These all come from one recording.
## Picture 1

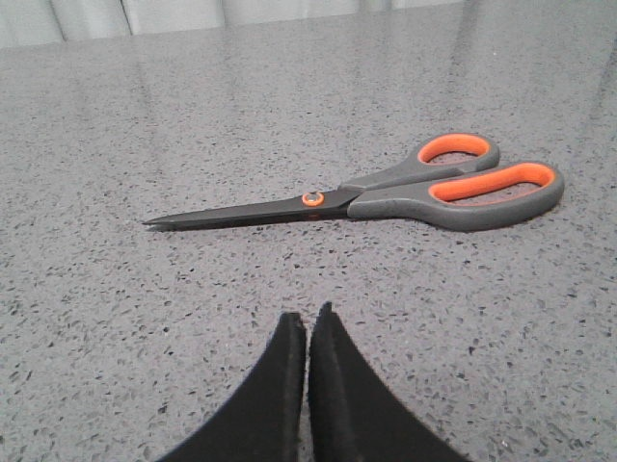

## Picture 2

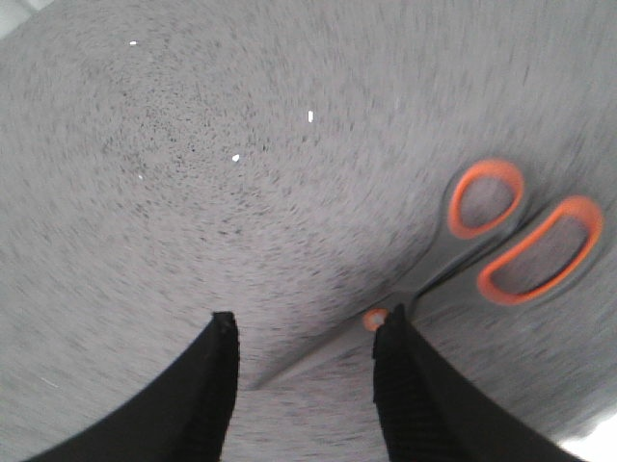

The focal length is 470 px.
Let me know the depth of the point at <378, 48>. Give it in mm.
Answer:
315
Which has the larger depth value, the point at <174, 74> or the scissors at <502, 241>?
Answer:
point at <174, 74>
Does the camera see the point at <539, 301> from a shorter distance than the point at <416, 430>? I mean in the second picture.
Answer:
no
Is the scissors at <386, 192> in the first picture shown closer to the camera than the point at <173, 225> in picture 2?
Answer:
yes
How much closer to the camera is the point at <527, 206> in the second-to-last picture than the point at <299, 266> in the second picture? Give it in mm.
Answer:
64
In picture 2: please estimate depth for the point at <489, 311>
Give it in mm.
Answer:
239
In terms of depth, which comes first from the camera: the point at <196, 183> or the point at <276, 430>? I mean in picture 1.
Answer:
point at <276, 430>
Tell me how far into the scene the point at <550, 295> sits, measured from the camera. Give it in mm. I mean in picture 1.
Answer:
183
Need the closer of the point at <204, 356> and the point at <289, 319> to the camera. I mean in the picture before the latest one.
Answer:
point at <289, 319>
